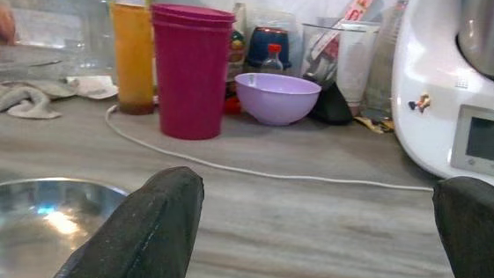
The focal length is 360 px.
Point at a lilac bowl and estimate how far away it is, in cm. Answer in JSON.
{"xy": [278, 100], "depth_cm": 51.4}
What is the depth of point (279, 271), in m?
0.255
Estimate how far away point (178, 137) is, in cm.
46.3
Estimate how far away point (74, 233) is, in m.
0.250
